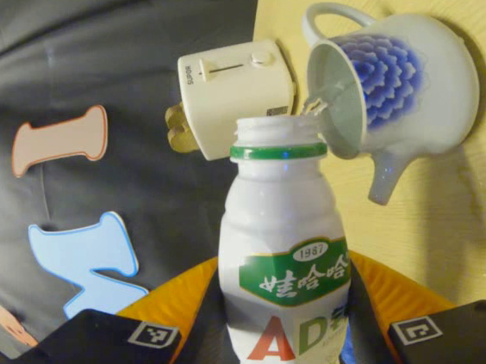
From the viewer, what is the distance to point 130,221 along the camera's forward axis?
25.05 inches

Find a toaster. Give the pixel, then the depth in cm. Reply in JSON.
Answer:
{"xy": [234, 85], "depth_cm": 38.2}

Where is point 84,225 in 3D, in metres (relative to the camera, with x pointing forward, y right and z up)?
(0.628, -0.408, -0.144)

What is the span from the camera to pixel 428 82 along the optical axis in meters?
0.095

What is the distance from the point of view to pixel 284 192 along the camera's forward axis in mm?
91

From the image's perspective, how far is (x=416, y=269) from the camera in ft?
0.666

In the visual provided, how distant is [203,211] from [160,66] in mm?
460

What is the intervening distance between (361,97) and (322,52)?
0.041 metres

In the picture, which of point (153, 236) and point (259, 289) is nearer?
point (259, 289)

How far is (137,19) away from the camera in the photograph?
677 millimetres

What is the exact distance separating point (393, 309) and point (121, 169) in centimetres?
68.6

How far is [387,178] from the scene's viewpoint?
0.119 metres

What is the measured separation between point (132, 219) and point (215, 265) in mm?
571

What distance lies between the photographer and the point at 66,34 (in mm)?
654

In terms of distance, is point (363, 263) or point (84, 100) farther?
point (84, 100)

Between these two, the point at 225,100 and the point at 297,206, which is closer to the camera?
the point at 297,206

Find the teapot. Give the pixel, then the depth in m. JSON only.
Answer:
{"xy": [395, 85], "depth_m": 0.096}

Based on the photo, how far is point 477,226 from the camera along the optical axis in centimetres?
12.6

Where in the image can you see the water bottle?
(284, 253)

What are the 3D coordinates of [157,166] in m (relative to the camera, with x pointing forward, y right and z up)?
(0.668, -0.213, 0.037)
